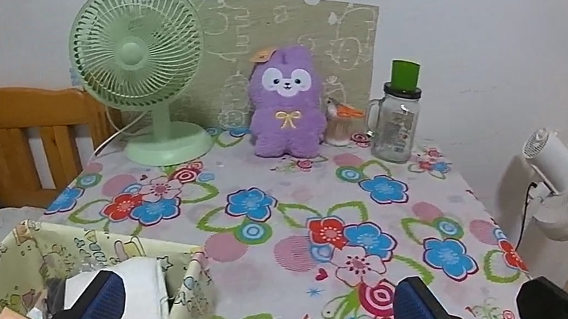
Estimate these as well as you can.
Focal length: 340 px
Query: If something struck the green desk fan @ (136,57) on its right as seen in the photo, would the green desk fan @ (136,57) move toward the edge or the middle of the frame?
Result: The edge
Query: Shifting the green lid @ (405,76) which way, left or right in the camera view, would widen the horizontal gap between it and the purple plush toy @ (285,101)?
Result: Right
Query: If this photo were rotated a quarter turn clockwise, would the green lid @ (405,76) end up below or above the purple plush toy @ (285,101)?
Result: Below
